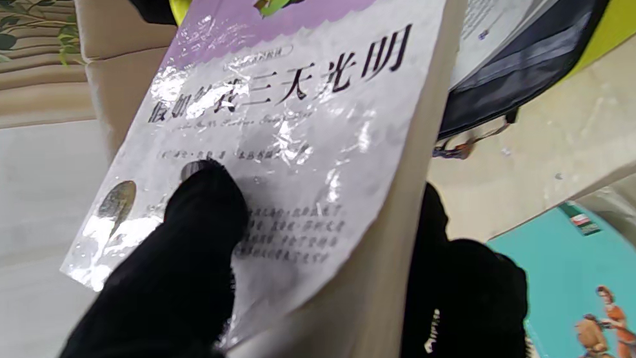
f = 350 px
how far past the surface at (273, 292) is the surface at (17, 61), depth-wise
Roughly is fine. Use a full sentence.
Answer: Subtracting the depth of the surface at (273, 292) from that of the surface at (17, 61) gives 511 mm.
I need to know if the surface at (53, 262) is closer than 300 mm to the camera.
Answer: no
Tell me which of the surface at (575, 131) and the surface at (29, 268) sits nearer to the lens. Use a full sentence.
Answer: Measured from the camera, the closer of the surface at (575, 131) and the surface at (29, 268) is the surface at (575, 131).
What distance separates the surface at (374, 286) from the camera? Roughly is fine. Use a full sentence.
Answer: Along the camera's viewing axis, the surface at (374, 286) is 78 mm out.
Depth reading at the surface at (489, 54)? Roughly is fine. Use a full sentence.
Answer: The z-distance from the camera to the surface at (489, 54) is 272 mm.
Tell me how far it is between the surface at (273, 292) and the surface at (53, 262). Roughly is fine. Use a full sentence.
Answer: A string stretched from the surface at (273, 292) to the surface at (53, 262) would measure 570 mm.
